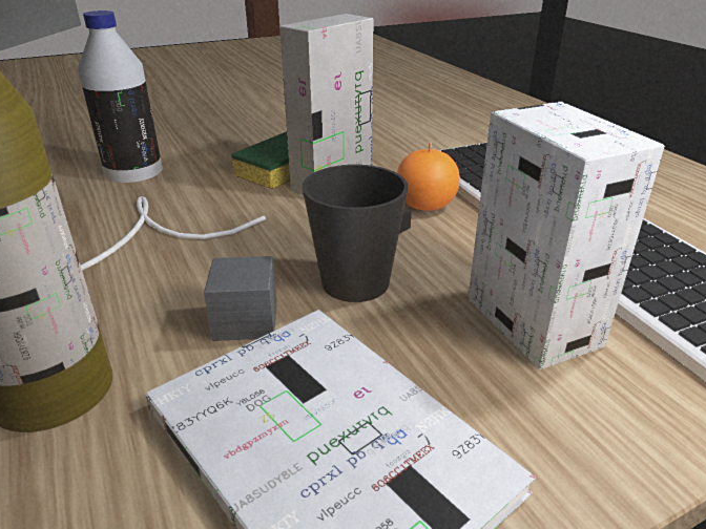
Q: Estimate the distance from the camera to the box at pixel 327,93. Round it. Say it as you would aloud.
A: Sixty centimetres
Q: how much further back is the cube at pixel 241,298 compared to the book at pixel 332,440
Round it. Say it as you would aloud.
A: Eight centimetres
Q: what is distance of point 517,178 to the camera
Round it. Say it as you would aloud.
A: Thirty-nine centimetres
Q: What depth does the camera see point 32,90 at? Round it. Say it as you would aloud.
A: Ninety-nine centimetres
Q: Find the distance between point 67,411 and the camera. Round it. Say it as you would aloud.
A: Thirty-seven centimetres
